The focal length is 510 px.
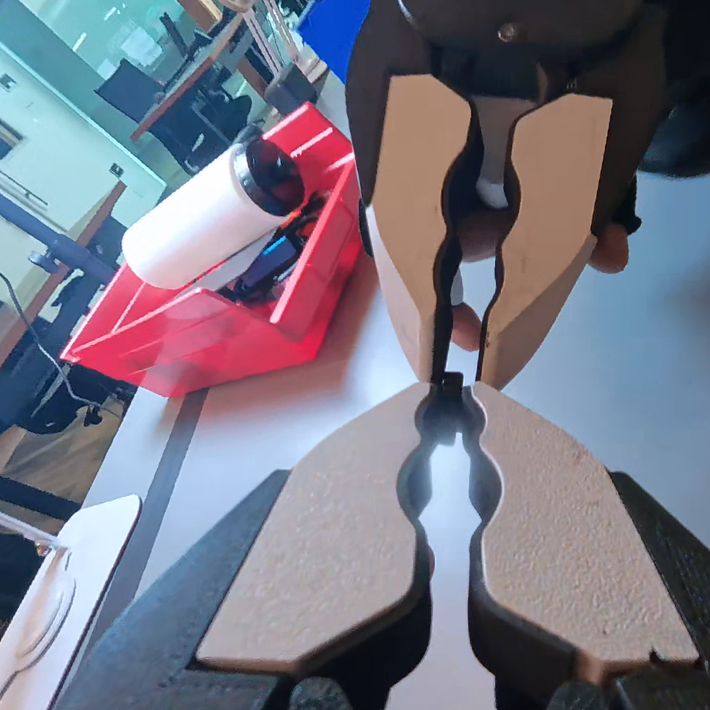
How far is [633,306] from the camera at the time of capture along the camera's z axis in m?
0.241

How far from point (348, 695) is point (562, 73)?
170mm

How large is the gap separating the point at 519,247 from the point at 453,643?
168 millimetres

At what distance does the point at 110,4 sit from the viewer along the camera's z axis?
5.770m

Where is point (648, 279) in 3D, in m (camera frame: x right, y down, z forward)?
(0.152, -0.039, 0.245)

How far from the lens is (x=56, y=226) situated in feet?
18.131

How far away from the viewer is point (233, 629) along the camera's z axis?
0.219ft

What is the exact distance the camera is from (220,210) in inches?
20.17

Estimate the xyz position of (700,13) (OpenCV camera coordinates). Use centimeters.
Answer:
(15.5, -15.0, 22.1)

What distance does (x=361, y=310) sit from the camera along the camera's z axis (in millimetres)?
436

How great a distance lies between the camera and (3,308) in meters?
2.457

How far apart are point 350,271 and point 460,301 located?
27.4 centimetres

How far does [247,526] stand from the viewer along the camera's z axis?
0.085 metres

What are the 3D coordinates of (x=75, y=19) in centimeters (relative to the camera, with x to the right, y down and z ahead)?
(-245.9, -302.8, 578.9)

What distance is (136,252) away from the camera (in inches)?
23.29
